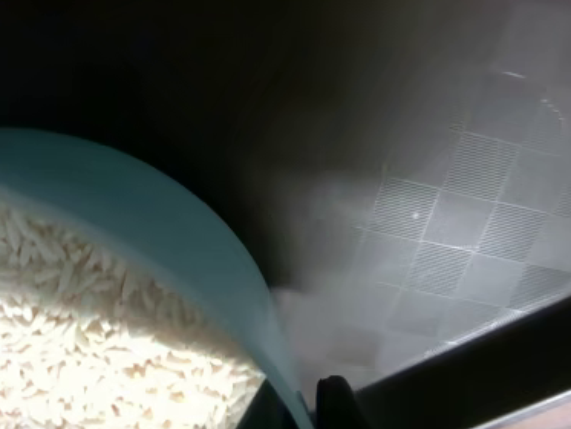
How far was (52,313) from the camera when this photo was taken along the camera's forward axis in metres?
0.105

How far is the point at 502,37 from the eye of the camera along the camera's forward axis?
8.7cm

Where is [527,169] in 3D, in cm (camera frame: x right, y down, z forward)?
(4.8, -0.9, 9.7)

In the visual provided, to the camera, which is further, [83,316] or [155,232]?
[83,316]

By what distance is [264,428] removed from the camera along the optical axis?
0.230ft

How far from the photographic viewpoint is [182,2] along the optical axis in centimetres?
8.8

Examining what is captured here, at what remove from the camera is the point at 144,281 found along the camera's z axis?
4.00 inches

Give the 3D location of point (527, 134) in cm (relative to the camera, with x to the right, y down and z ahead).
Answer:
(4.7, -1.5, 9.4)

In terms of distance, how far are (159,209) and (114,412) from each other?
0.057 metres

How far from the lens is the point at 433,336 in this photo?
115 millimetres

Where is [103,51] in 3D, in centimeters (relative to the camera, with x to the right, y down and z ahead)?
(-3.3, -3.0, 9.2)

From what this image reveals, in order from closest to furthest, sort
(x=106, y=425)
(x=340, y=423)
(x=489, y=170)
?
(x=340, y=423) → (x=489, y=170) → (x=106, y=425)

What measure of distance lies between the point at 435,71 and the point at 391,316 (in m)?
0.055

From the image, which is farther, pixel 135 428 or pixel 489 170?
pixel 135 428

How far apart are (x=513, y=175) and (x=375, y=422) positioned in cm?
6.8

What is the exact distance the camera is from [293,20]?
8.8cm

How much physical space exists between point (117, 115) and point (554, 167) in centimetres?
8.6

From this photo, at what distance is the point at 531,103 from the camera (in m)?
0.091

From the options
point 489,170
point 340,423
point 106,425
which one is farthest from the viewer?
point 106,425

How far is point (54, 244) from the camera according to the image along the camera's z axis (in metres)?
0.098

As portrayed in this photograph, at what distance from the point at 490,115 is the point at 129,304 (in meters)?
0.081

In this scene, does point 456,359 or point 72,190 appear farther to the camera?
point 456,359
